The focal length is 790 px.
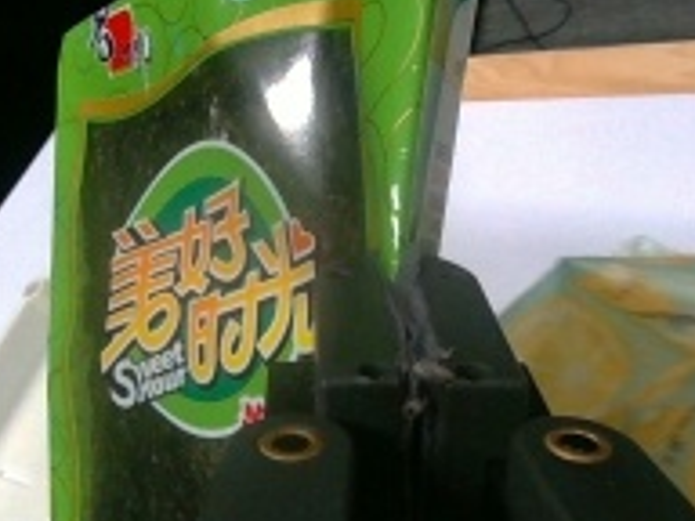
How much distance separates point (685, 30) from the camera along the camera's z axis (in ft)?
4.326

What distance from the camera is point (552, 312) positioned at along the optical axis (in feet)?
0.774

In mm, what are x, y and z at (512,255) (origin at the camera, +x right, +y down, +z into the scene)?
(84, -3, 409)

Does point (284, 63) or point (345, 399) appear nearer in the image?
point (345, 399)

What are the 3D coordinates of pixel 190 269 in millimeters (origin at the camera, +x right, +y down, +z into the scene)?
(-32, 2, 159)

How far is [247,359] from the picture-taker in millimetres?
138

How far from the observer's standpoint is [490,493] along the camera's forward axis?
0.078 meters

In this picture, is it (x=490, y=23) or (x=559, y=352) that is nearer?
(x=559, y=352)

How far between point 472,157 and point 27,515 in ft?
1.084

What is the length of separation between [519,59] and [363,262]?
45.0 cm

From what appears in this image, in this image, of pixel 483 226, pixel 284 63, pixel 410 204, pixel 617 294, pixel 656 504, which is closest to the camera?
pixel 656 504

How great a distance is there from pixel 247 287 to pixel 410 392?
0.065 metres

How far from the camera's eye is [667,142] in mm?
410

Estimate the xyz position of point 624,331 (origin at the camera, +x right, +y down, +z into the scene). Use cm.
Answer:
(8.4, 2.2, 24.4)

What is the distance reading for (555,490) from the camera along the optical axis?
6.5 centimetres

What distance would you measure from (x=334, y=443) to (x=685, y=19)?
1.439 metres

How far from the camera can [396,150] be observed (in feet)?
0.349

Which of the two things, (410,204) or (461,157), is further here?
(461,157)

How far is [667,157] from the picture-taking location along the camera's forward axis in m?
0.405

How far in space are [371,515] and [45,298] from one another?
0.477 metres

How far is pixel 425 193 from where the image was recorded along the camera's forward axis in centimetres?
10.7

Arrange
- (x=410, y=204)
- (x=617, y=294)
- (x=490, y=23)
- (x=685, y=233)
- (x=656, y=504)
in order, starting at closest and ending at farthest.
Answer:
(x=656, y=504)
(x=410, y=204)
(x=617, y=294)
(x=685, y=233)
(x=490, y=23)
